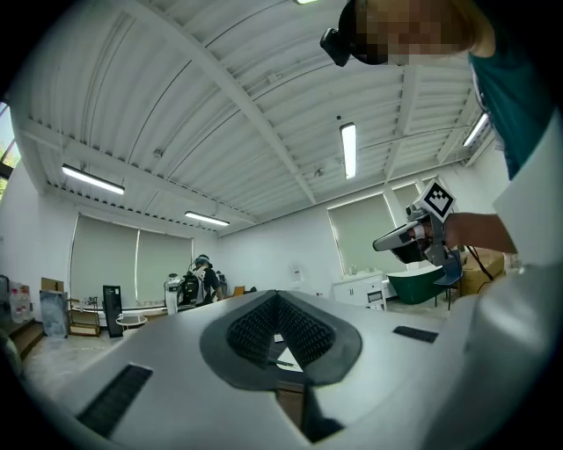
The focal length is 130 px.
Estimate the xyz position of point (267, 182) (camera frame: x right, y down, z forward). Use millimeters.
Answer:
(-230, -836, 2552)

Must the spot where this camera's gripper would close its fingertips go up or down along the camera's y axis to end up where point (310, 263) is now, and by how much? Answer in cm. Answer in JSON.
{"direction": "down", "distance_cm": 95.0}

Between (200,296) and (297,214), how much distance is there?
10.014 ft

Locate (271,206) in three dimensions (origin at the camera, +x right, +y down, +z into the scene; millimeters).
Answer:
(-224, -483, 3626)

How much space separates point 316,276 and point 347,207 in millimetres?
1946

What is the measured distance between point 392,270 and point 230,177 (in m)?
4.068

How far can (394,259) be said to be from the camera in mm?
2533

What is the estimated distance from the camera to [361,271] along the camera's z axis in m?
2.785

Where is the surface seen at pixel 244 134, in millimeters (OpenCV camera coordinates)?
(-450, -1144, 1473)

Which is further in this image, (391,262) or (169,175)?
(391,262)

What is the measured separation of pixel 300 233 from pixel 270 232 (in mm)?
934

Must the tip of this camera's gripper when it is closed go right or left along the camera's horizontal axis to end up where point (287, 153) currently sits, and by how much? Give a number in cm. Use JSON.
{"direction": "right", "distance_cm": 10.1}

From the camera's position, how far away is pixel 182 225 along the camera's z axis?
3752 millimetres

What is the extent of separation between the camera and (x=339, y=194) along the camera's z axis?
3108 mm

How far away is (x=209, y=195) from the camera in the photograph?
102.47 inches

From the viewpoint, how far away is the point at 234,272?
4274 millimetres

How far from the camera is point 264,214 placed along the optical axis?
400.2cm

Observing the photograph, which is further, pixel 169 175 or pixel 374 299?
pixel 374 299

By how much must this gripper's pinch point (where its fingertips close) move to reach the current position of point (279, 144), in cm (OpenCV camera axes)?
(-1.0, -105.6, 140.4)

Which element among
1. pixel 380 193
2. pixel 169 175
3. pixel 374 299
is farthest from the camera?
pixel 380 193

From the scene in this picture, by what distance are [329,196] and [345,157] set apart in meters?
1.594

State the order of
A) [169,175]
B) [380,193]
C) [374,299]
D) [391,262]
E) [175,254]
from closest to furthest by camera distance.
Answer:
1. [169,175]
2. [374,299]
3. [391,262]
4. [380,193]
5. [175,254]

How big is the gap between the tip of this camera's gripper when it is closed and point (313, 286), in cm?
348.4

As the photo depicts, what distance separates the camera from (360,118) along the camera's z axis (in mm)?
1341

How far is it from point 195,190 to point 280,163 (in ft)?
5.627

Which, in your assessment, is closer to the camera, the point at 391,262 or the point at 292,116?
the point at 292,116

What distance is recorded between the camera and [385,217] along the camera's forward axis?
279.8 cm
